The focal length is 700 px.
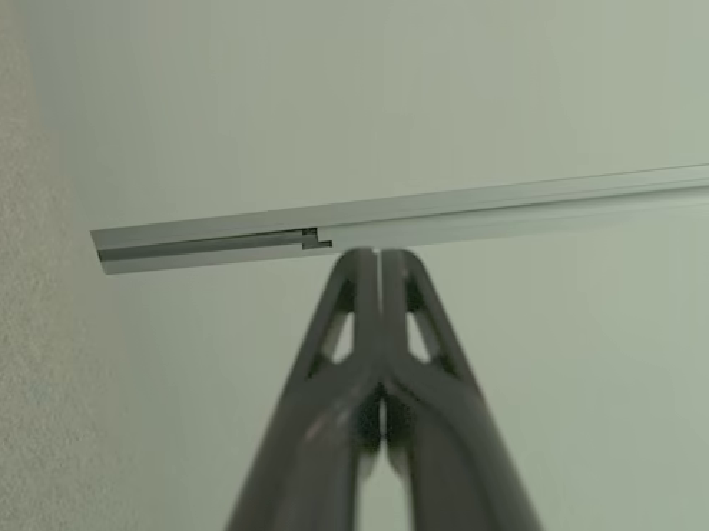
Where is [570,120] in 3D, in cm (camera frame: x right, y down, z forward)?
(22.6, -15.1, 71.4)

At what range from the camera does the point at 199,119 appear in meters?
0.695

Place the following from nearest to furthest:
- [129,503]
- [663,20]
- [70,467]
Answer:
[70,467] → [129,503] → [663,20]

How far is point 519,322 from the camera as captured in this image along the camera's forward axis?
0.863 m

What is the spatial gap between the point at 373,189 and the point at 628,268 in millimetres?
326

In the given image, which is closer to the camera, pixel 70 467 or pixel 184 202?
pixel 70 467

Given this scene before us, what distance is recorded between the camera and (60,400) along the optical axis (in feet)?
1.175

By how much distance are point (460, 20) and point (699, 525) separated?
90.2 centimetres

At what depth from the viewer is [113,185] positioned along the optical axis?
2.399 feet

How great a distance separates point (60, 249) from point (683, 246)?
2.252ft

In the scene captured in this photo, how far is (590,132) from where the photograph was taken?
723mm

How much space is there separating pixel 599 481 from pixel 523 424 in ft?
0.597

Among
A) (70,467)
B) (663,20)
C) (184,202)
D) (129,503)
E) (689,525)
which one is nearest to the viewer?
(70,467)

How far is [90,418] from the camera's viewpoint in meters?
0.399

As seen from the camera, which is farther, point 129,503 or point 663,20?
point 663,20

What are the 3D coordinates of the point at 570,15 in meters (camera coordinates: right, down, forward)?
(0.209, -0.242, 0.652)

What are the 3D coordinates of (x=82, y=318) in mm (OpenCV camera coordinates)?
(-153, 30, 406)

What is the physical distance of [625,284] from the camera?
0.834m

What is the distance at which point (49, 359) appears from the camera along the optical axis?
353mm

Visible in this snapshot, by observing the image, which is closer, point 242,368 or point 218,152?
point 218,152

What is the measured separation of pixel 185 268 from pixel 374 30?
0.342 m

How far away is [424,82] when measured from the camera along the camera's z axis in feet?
2.250

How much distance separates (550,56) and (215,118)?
0.339 meters
